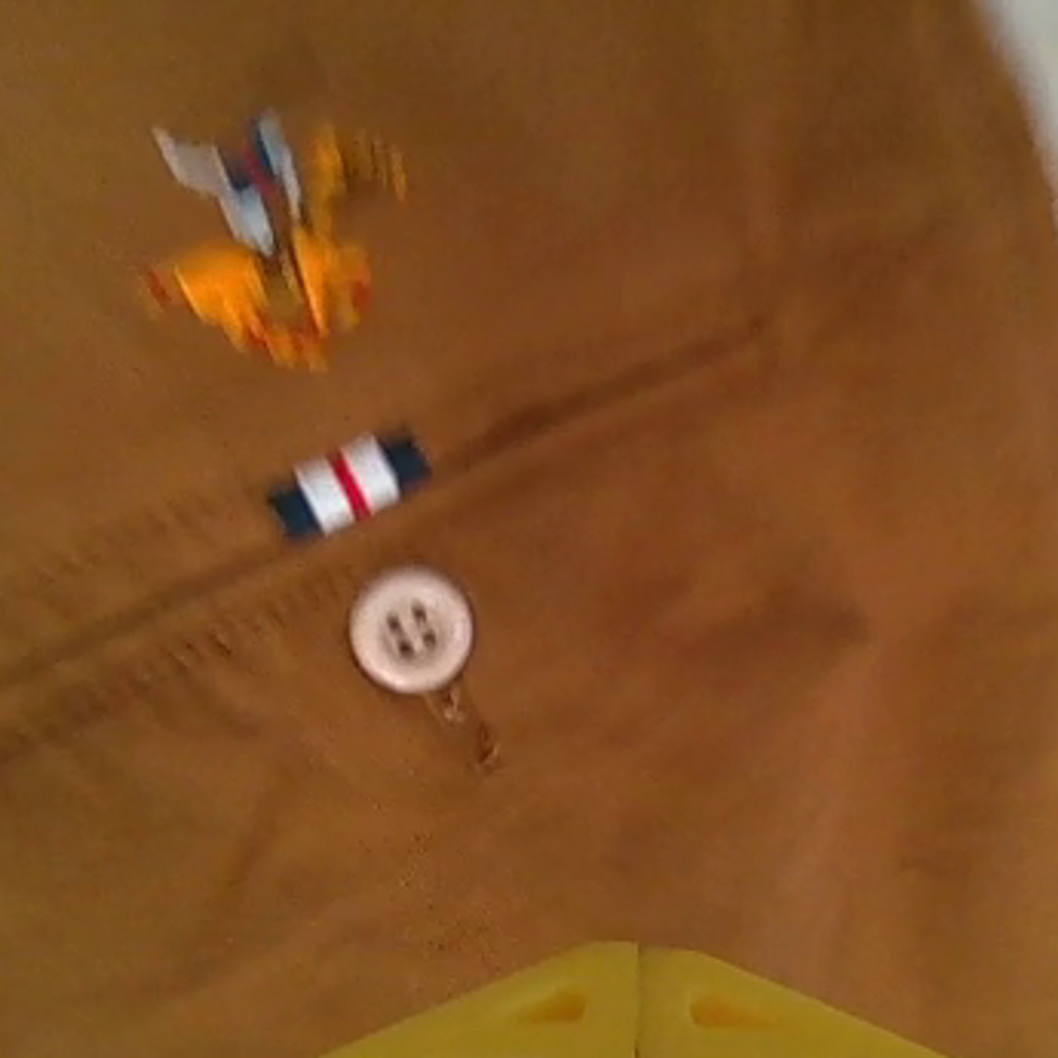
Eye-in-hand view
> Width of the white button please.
Approximately 1.9 cm.
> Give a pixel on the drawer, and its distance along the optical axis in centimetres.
I can't see the drawer here.
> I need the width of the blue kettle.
I can't answer that: there isn't a blue kettle in the photo.
